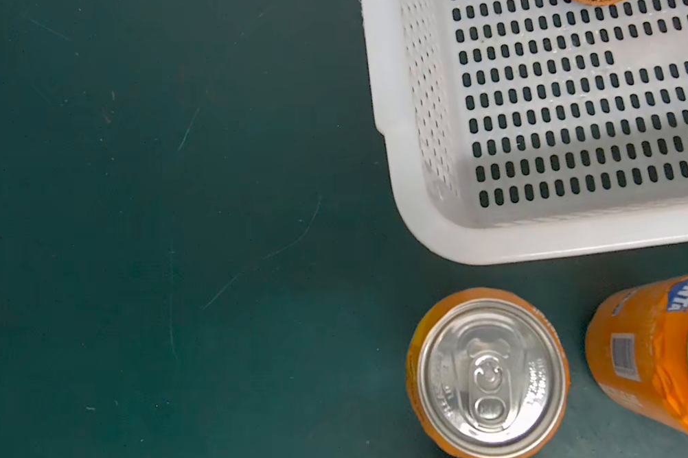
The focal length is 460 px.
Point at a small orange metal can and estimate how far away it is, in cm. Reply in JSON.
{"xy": [488, 365], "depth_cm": 17.2}
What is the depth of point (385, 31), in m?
0.212
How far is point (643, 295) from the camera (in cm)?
20.9
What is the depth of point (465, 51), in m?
0.314
